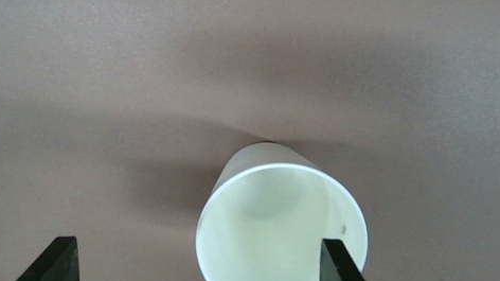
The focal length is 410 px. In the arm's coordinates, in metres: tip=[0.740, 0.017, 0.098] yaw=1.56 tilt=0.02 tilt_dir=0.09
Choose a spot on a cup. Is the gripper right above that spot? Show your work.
Cup: at (271, 209)
Spot straight below the gripper: (201, 238)
Gap right in the image ≈ 0.040 m
Gap up in the image ≈ -0.017 m (measured in the arm's xy plane; from this camera angle, the point appears above the landing spot)
Image right, in the arm's axes = (cos(yaw), sin(yaw)) = (cos(1.56), sin(1.56)) = (0.011, 1.000)
Image up, in the arm's axes = (-sin(yaw), cos(yaw)) = (-1.000, 0.011)
Move = gap right · image right + gap up · image up = 0.040 · (0.011, 1.000) + (-0.017) · (-1.000, 0.011) = (0.017, 0.040) m
Goal = tip + move = (0.740, 0.017) + (0.017, 0.040) = (0.757, 0.057) m
Length of the move = √(0.017² + 0.040²) = 0.043 m
Lined up (within 0.02 m)? 0.043 ≥ 0.02, so no
